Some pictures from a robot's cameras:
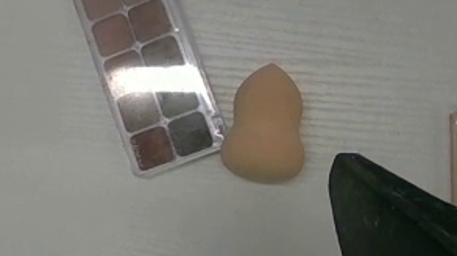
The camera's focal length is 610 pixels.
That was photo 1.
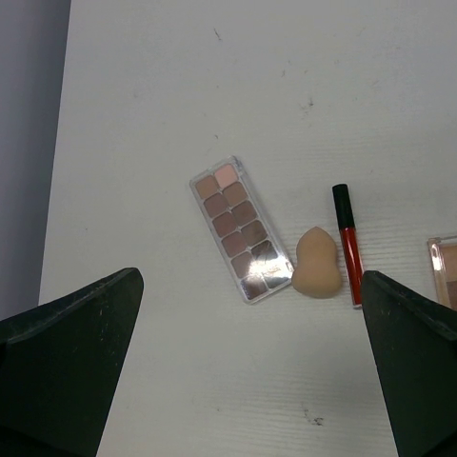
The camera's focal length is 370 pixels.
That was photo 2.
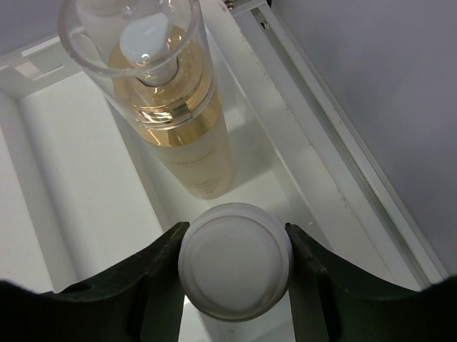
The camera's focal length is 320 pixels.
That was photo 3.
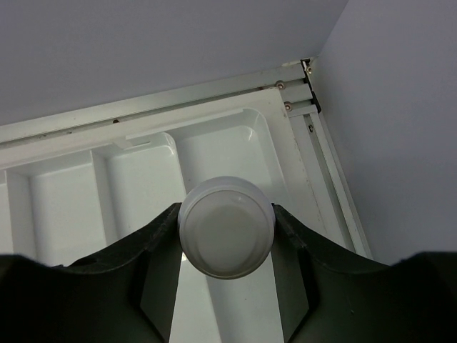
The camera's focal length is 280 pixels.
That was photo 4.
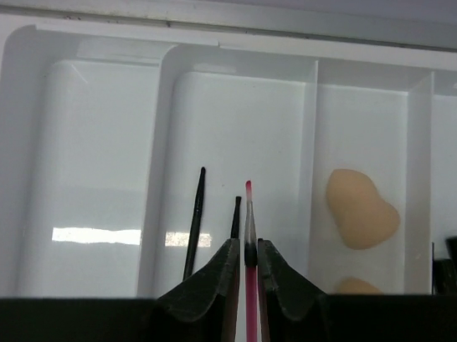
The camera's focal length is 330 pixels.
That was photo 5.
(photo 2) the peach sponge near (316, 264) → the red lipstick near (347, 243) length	36 mm
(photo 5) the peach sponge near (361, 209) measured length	54 mm
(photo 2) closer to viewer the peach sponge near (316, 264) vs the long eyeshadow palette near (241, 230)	The peach sponge
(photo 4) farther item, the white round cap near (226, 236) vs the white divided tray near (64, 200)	The white divided tray
